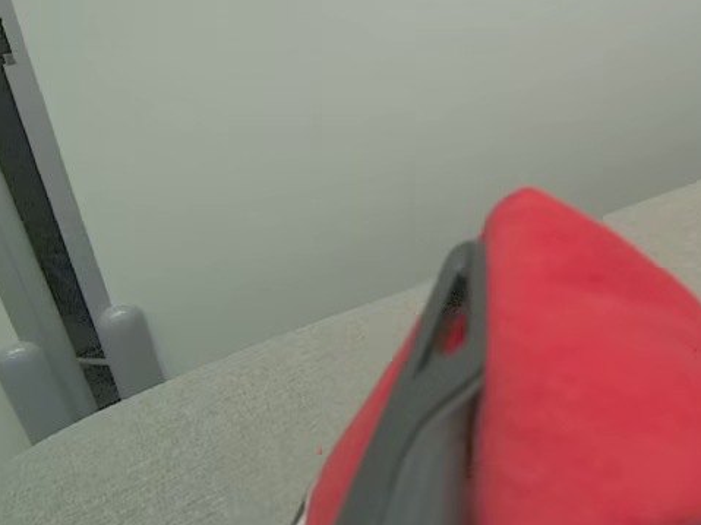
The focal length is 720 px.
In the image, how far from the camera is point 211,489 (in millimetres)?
354

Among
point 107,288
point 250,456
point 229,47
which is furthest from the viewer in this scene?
point 107,288

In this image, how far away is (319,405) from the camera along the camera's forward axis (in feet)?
1.27

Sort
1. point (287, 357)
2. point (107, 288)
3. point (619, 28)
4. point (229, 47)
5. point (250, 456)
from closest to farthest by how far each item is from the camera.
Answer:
point (250, 456), point (287, 357), point (229, 47), point (107, 288), point (619, 28)

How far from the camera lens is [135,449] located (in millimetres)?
394

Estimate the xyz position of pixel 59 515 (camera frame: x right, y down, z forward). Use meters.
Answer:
(-0.132, 0.116, 0.366)

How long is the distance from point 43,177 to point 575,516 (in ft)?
2.00

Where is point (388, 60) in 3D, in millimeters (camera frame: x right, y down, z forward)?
(35, -191, 673)

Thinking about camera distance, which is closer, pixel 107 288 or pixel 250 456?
pixel 250 456

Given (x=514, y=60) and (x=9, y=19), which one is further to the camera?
(x=514, y=60)

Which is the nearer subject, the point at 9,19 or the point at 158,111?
the point at 9,19

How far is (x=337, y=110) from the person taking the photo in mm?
679

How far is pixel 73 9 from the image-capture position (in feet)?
1.81

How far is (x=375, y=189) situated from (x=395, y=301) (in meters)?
0.28

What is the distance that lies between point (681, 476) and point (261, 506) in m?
0.30

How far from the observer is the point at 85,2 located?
1.816ft

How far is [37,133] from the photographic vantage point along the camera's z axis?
0.59m

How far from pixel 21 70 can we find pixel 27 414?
309mm

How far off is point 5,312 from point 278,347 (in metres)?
0.31

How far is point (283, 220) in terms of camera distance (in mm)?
719

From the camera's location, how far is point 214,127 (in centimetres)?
64.2

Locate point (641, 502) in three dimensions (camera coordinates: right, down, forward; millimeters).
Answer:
(26, 21, 60)

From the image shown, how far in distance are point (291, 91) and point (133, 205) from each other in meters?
0.16
